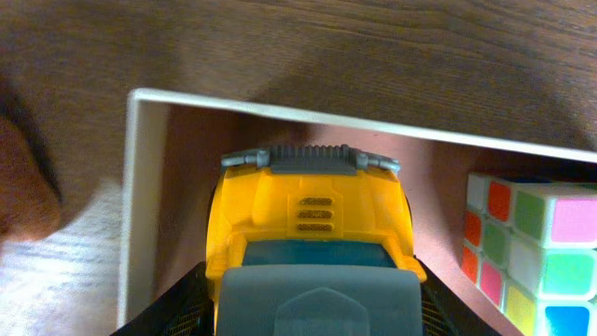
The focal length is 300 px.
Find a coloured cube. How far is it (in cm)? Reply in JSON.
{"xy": [554, 273], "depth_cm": 10.3}
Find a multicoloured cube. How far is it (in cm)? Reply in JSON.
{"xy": [542, 317], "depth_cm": 10.6}
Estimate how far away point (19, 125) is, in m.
0.168
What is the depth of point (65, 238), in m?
0.176
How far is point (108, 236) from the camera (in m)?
0.174
